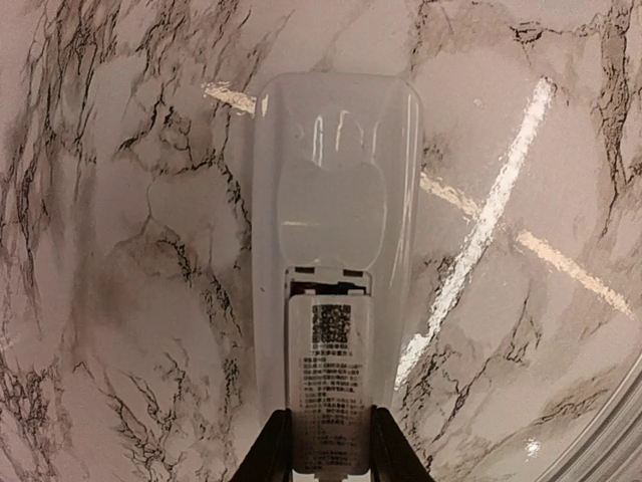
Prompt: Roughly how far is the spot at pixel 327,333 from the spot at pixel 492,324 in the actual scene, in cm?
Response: It comes to 6.6 cm.

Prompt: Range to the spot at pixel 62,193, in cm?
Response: 12.0 cm, roughly.

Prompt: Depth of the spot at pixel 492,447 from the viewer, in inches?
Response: 5.1 in from the camera.

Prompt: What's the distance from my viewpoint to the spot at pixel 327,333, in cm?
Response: 9.1 cm or so.

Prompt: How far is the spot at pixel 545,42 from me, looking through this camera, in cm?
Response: I'd estimate 8.7 cm.

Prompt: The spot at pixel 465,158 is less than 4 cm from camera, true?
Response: no

